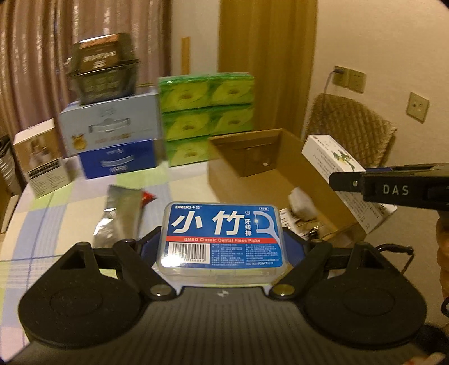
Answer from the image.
Query: The blue label at (206,236) — how long is it?
Result: In the real world, the longest dimension of the blue label at (206,236) is about 7.3 centimetres.
